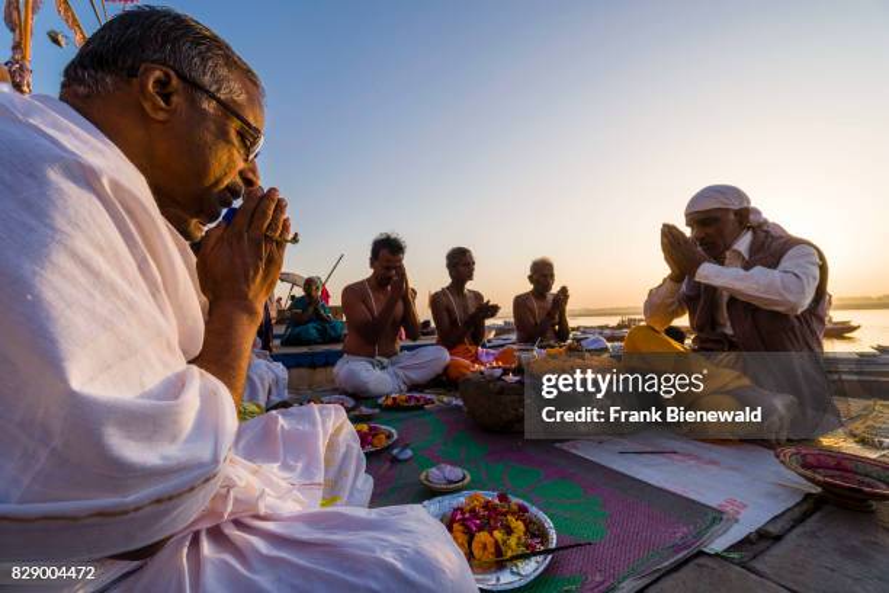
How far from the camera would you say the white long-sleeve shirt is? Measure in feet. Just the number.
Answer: 5.5
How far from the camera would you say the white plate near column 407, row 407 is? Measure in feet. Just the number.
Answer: 6.8
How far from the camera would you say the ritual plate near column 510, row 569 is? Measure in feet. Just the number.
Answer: 3.1
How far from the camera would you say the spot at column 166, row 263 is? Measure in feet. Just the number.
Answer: 2.2
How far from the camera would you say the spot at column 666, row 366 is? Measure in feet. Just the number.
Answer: 6.0
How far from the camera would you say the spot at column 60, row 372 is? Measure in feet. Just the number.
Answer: 1.8
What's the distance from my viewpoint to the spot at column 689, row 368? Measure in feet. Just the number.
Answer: 5.8
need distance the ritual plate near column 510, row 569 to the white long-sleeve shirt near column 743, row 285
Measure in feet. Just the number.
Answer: 4.4
